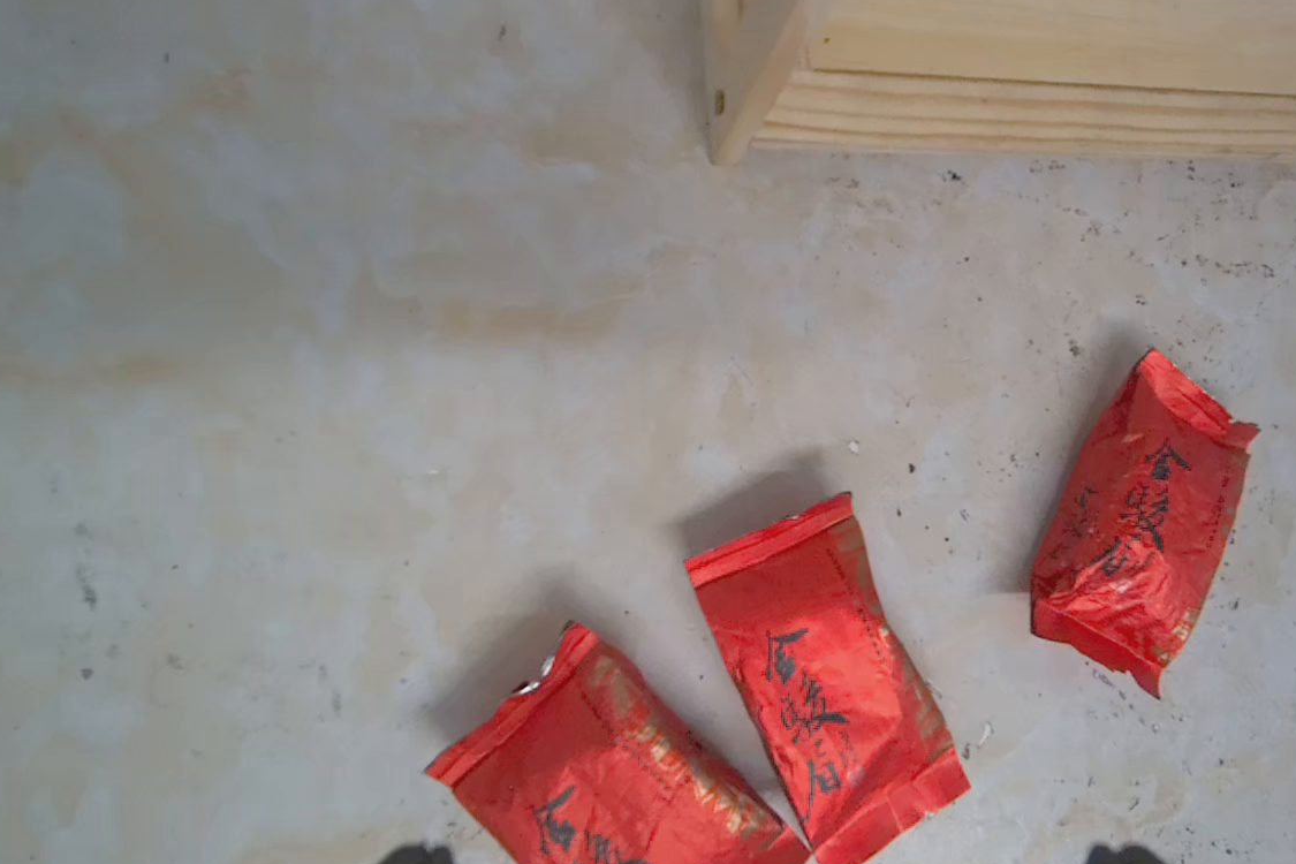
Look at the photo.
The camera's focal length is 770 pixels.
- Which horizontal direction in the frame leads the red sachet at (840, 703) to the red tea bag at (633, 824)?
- Left.
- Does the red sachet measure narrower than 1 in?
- No.
